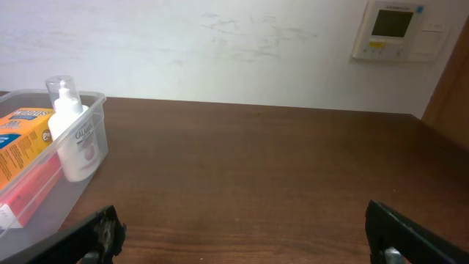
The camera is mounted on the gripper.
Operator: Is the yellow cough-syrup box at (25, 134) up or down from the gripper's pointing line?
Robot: Shift down.
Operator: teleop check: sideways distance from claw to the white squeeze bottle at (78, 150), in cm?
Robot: 18.7 cm left, approximately.
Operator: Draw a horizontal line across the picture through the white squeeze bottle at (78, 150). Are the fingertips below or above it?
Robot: The fingertips appear below the white squeeze bottle at (78, 150) in the picture.
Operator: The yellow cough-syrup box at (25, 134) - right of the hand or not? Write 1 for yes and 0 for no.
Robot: 0
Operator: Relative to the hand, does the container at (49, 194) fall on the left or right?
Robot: Left, as far as I can tell.
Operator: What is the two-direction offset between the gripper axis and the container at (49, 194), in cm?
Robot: Move 19.6 cm left and 9.5 cm down.
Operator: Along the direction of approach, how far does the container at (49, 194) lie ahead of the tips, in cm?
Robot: About 12.7 cm, forward only.
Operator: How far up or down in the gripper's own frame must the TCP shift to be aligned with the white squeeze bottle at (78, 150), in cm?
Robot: You'd move 6.9 cm down.
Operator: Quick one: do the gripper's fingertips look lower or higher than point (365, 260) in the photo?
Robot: In the photo, the gripper's fingertips appear higher than point (365, 260).
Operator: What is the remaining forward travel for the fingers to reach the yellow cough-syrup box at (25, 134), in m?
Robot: Around 0.184 m to go.
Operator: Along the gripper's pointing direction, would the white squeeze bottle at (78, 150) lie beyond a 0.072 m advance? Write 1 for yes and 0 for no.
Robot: 1
